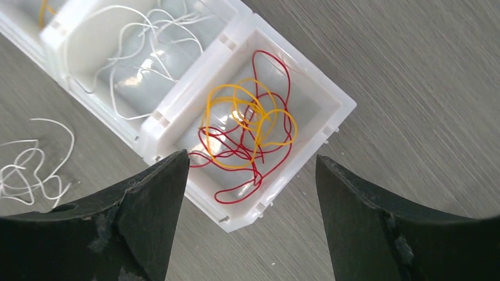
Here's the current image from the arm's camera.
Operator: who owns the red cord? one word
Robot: Unknown
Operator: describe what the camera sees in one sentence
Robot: Two dark gripper fingers are over a row of white plastic bins holding tangled red, yellow and white cords, with another white cord lying loose on the left.
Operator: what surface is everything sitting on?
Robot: A grey, wood-grain-looking surface
Operator: Would the hand remain short of the white three-compartment tray at (252, 21) following a 4 inches forward move along its axis?
Robot: yes
